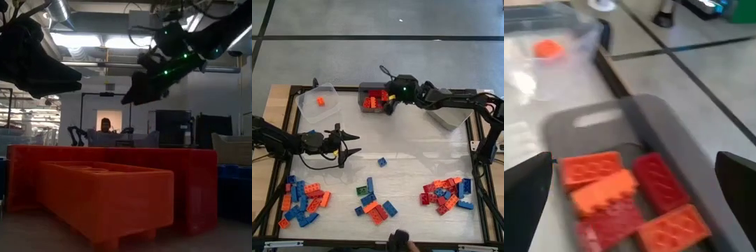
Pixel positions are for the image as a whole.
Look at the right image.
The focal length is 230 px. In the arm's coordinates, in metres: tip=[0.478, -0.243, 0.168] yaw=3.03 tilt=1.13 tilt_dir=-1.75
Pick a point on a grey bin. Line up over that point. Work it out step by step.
Grey bin: pixel (666, 140)
Going straight down, the gripper lands at: (600, 243)
Gap right in the image ≈ 0.070 m
Gap up in the image ≈ 0.105 m
Image right, in the arm's axes = (cos(yaw), sin(yaw)) = (cos(3.03), sin(3.03)) = (-0.994, 0.111)
Image up, in the arm's axes = (-sin(yaw), cos(yaw)) = (-0.111, -0.994)
Move = gap right × image right + gap up × image up = 0.070 × (-0.994, 0.111) + 0.105 × (-0.111, -0.994) = (-0.081, -0.097) m
Goal = tip + move = (0.478, -0.243) + (-0.081, -0.097) = (0.397, -0.340) m
Distance to move = √((-0.081)² + (-0.097)²) = 0.126 m
Lined up to begin with (within 0.02 m)? 0.126 ≥ 0.02, so no
